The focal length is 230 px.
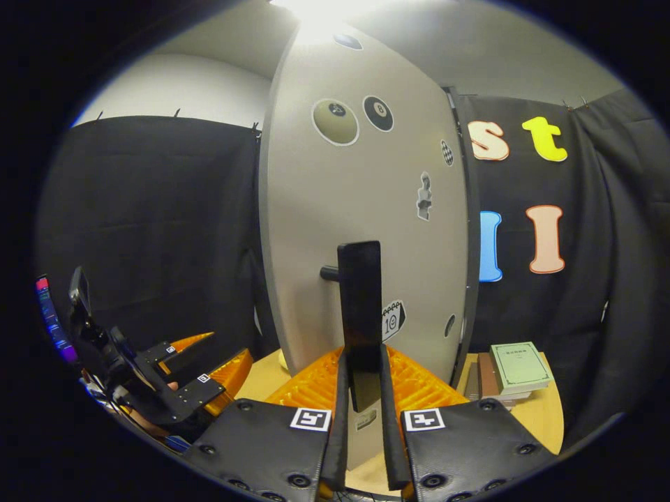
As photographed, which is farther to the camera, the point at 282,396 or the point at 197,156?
the point at 197,156

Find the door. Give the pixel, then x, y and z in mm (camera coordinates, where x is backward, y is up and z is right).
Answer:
(364, 202), at (-174, 44, 23)

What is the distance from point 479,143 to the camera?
26.35 inches

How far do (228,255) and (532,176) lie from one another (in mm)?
1328

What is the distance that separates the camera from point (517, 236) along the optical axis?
2.114ft

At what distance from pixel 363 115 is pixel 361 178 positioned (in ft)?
0.242

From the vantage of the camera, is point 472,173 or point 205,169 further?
point 205,169

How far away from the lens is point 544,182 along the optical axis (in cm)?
55.9

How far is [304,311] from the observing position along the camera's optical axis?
143 millimetres

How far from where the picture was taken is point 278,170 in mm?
128

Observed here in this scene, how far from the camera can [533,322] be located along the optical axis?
0.613 m

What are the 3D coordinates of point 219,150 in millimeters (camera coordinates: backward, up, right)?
(-811, 501, -532)

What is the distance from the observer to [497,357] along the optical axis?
19.30 inches

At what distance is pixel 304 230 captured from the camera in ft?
0.471

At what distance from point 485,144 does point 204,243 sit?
1240 mm

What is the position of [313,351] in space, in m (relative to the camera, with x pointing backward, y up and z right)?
(-0.147, -0.082, -0.017)

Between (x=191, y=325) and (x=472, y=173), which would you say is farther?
(x=191, y=325)

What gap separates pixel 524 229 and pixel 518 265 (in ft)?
0.553
